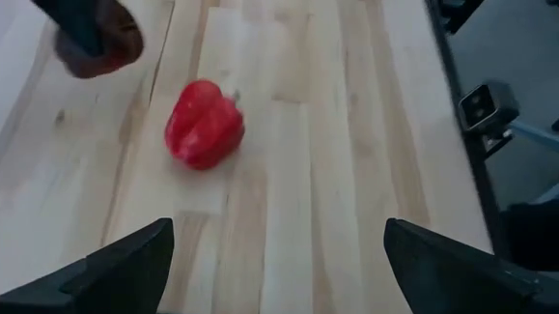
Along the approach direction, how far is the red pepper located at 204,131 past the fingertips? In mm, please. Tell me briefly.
The red pepper located at 204,131: 173 mm.
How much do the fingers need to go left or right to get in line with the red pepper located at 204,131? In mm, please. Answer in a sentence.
I'd say 53 mm to the left.
